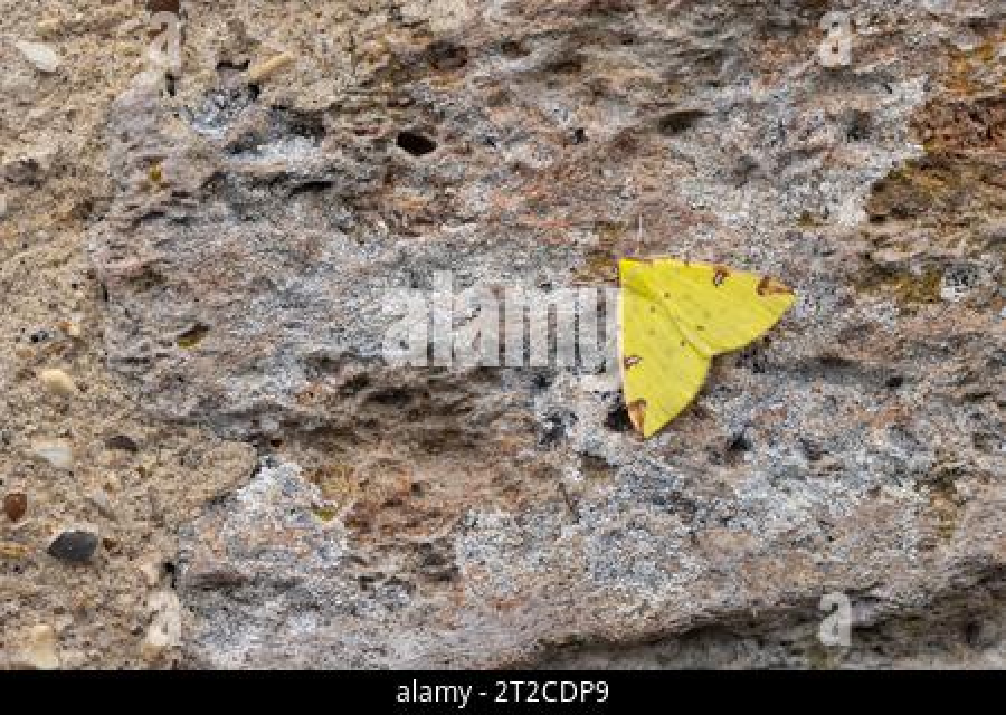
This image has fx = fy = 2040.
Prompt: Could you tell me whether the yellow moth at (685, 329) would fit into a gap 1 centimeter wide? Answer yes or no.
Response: No.

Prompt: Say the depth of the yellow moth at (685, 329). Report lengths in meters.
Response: 0.246 meters.

